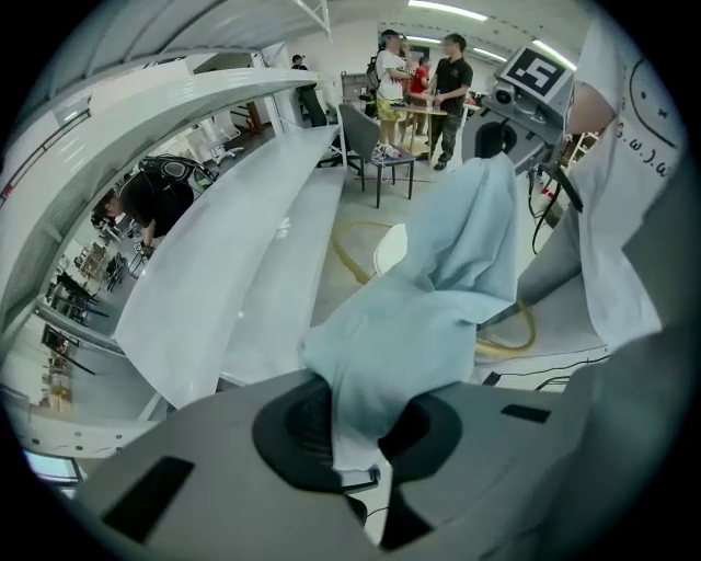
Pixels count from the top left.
How far away from the viewer does the surface at 283,248 sit? -> About 99.7 cm
Tell me which of the surface at 237,260 and the surface at 312,142 sits nearer to the lens. -> The surface at 237,260
Report the depth value at the surface at 272,255. -> About 97.2 cm
please estimate depth for the surface at 244,229 -> About 41.5 cm
